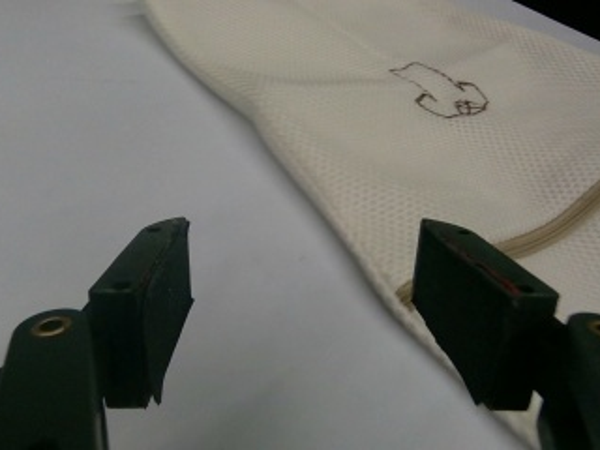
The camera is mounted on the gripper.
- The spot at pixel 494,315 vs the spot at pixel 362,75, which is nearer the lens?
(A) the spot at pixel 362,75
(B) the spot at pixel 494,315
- B
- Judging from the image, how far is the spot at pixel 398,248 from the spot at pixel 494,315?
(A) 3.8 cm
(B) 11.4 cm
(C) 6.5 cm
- B
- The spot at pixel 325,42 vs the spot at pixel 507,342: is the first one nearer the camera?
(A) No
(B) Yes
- A
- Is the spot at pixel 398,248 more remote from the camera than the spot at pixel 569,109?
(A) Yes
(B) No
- B
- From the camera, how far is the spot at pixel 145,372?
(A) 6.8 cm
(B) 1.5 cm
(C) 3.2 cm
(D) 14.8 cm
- A
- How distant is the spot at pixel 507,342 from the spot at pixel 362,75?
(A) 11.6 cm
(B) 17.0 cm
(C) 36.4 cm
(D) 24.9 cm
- D
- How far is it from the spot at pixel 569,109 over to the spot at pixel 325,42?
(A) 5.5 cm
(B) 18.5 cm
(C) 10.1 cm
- B
